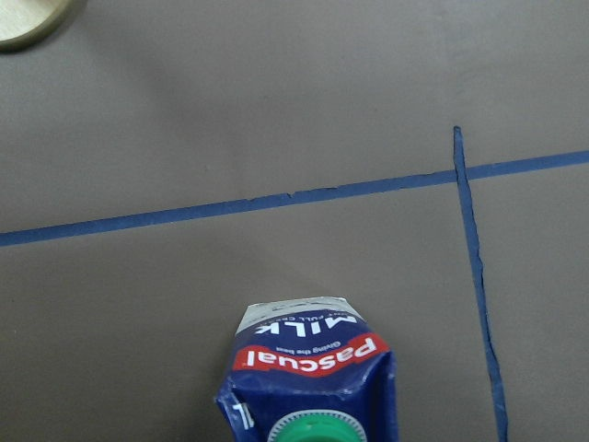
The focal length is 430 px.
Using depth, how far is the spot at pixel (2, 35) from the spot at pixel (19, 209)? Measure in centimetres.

13.0 centimetres.

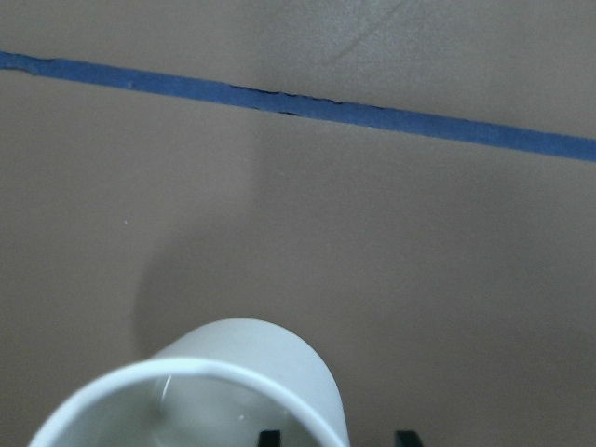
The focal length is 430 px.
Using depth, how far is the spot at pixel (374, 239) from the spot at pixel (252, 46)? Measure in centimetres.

10.6 centimetres.

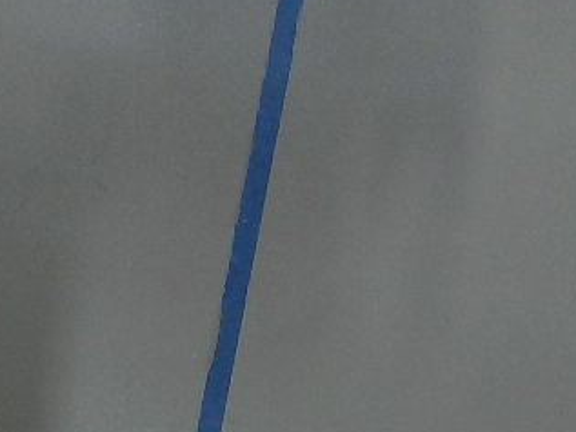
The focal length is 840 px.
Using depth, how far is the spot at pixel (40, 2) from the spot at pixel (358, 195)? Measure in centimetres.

15.3 centimetres.

